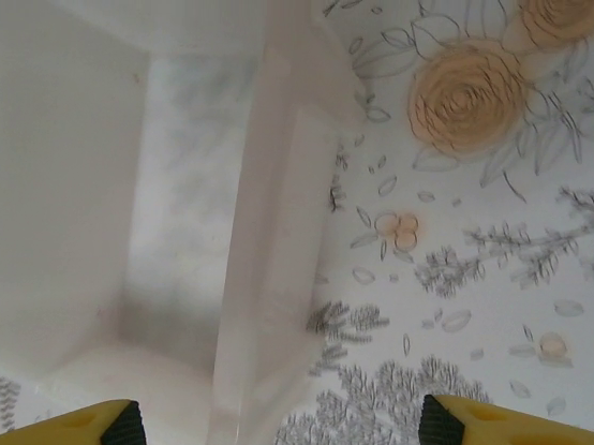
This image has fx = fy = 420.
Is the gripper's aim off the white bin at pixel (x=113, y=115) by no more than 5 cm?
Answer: no
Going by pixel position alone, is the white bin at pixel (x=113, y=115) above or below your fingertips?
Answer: Above.
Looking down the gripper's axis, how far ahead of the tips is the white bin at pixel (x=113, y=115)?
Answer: 13.1 cm forward.
